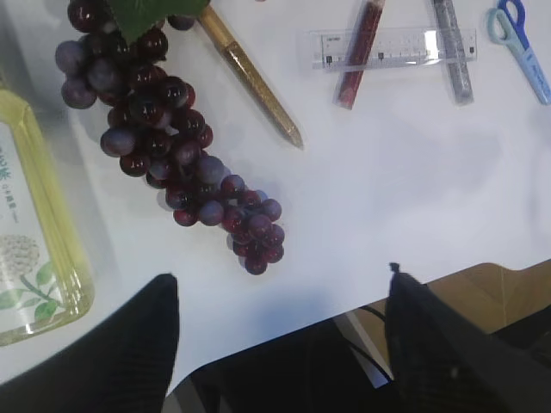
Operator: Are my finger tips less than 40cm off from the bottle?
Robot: Yes.
